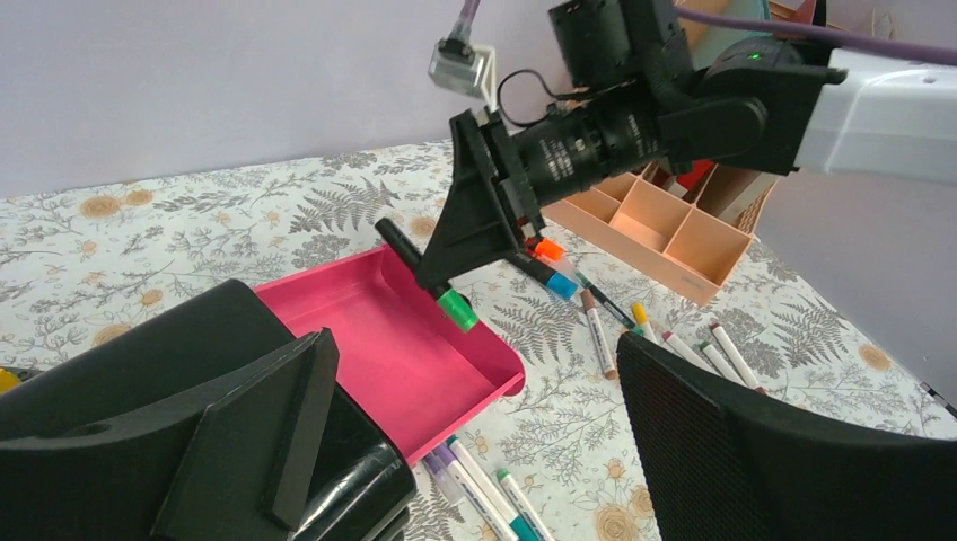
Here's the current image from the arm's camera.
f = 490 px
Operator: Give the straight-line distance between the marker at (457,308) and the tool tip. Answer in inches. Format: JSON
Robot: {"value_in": 8.9}
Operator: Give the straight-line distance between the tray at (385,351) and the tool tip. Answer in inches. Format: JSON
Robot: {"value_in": 9.9}
